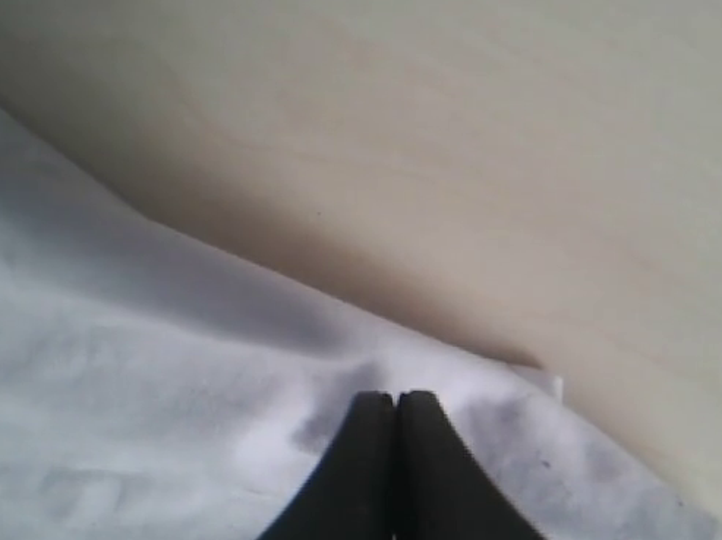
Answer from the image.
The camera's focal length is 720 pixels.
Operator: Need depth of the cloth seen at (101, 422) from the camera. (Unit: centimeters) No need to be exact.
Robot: about 18cm
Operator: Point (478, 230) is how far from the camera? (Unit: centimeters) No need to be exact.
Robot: about 16cm
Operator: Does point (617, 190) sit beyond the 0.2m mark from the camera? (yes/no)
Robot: no
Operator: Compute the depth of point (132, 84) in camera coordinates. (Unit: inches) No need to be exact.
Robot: about 7in
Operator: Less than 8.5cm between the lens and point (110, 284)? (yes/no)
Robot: no
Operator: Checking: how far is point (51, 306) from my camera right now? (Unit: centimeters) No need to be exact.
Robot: about 17cm
